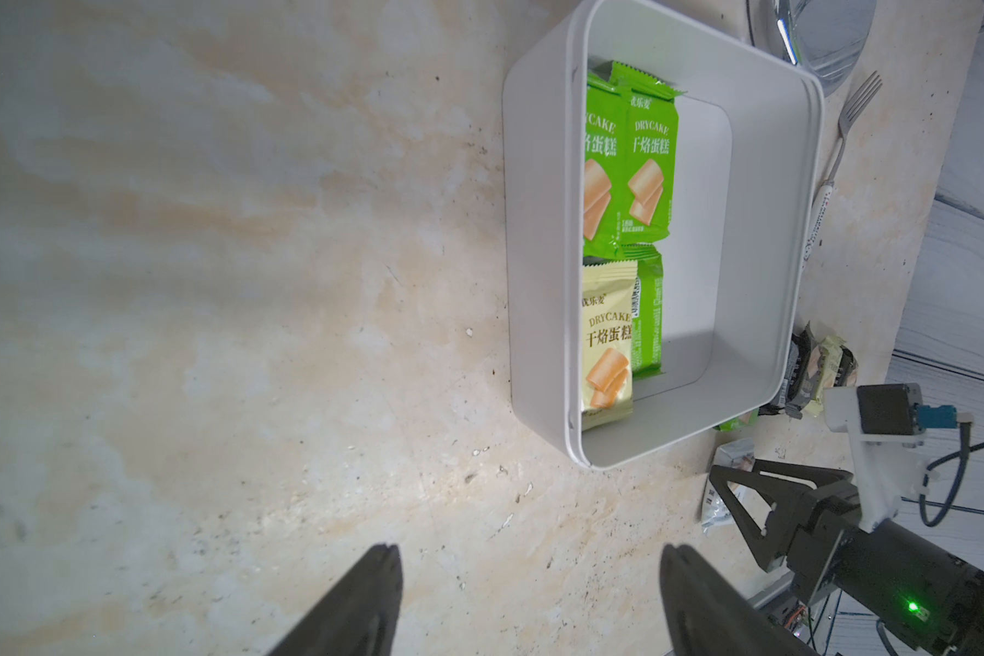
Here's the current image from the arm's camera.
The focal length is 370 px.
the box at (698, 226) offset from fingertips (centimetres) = right by 12.7, up by 3.9 and forward by 20.0
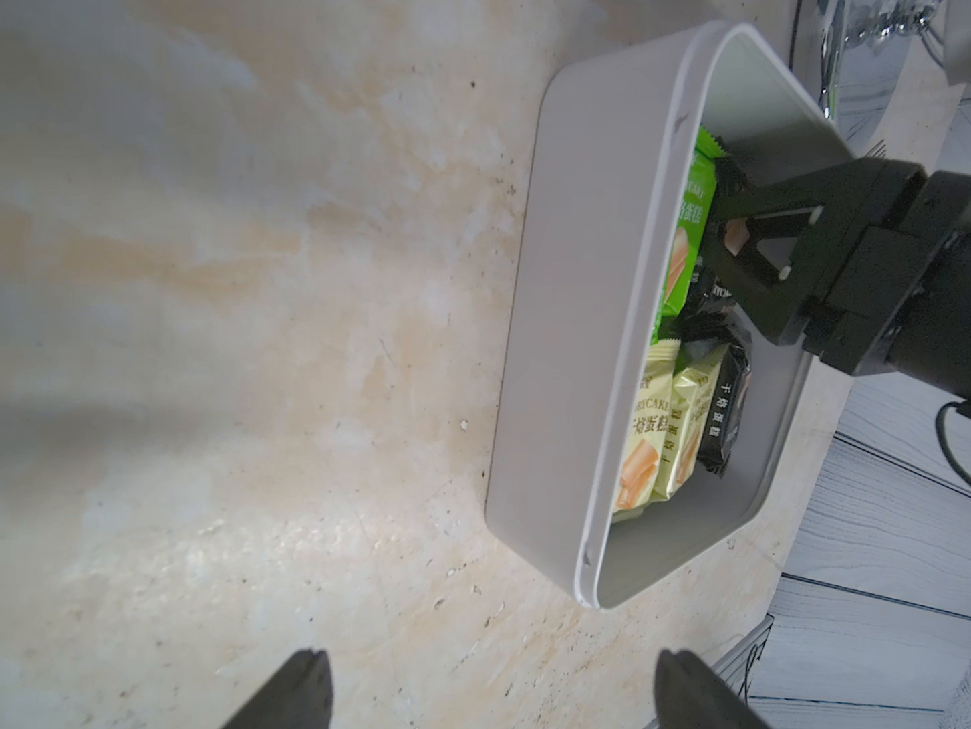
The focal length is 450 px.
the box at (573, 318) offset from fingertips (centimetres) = right by 3.3, up by 4.3 and forward by 8.3
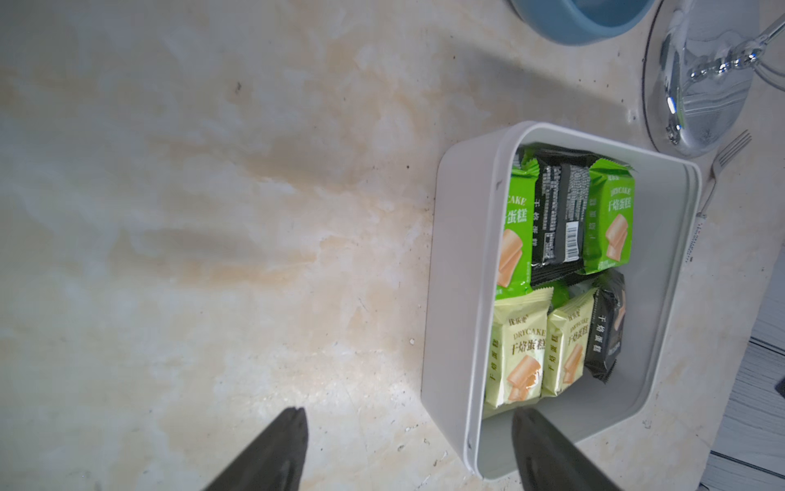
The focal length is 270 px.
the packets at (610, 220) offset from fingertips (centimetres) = right by 14.2, up by 2.4 and forward by 11.1
